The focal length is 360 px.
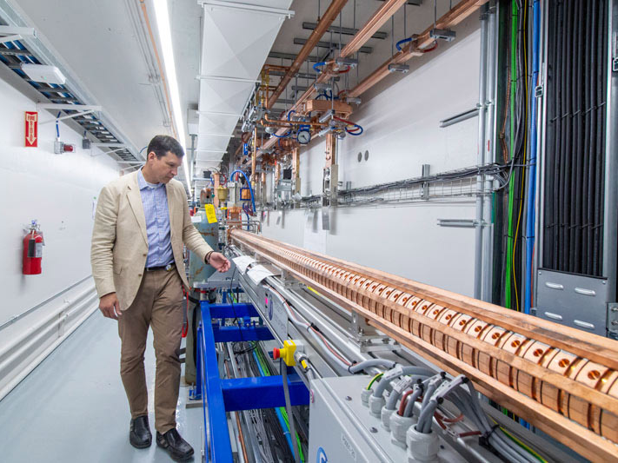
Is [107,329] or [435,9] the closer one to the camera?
[435,9]

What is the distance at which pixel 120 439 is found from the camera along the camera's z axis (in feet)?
6.70

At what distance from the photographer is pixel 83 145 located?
4.29 metres

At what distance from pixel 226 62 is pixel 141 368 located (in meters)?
2.09

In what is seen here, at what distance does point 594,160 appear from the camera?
1427 millimetres

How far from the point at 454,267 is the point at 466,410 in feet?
6.13

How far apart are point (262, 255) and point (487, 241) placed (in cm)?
129

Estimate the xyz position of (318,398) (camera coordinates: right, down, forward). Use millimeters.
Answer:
(20, 353, 760)

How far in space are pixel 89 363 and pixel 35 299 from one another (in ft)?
2.39

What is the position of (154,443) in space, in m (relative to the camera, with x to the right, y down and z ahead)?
(-0.87, 1.19, 2.00)

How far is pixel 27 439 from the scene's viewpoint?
201cm

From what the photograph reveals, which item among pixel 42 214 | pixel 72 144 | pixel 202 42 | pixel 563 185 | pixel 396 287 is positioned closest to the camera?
pixel 396 287

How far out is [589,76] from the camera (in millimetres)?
1460

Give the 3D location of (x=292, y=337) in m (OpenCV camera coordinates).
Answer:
(-0.06, 0.39, 1.32)

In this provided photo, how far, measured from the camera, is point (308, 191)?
5492 millimetres

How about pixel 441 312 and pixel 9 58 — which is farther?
pixel 9 58

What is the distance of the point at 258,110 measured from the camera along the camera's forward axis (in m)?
3.73

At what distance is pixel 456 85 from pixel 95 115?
3.27 meters

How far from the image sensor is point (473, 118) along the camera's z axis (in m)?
2.28

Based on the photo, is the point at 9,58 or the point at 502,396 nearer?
the point at 502,396

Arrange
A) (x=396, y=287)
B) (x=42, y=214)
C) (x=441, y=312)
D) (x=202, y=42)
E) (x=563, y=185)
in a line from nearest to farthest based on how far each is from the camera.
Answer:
(x=441, y=312) < (x=396, y=287) < (x=563, y=185) < (x=202, y=42) < (x=42, y=214)

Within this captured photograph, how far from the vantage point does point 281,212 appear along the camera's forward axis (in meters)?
6.82

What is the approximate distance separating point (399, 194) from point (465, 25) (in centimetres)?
127
